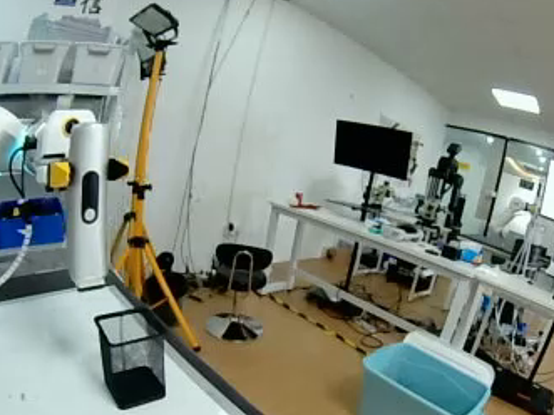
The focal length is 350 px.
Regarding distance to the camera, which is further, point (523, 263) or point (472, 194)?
point (472, 194)

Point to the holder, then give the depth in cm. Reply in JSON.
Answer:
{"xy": [129, 358], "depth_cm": 35.7}

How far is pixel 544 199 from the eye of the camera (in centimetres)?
161.3

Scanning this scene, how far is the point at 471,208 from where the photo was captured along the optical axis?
525.0cm

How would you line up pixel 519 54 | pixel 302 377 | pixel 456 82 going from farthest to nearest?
pixel 456 82 → pixel 519 54 → pixel 302 377

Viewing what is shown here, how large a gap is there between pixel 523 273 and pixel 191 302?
246.2 centimetres

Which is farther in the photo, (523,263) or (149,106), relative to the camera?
(523,263)

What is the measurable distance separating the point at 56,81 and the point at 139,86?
33.31 inches

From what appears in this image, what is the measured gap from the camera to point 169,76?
98.39 inches

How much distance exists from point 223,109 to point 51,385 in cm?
272.5

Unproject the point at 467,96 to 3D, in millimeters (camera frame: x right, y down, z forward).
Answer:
(2704, -1811, 4547)

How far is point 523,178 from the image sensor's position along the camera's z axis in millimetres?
4664

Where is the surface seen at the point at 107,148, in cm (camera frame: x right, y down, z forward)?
(-19.3, -7.7, 37.1)

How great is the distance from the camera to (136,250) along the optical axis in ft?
6.271

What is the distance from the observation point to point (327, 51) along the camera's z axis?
3512 millimetres

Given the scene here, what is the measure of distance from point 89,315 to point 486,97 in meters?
5.290

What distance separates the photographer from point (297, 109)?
3420mm

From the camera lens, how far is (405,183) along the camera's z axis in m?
5.037
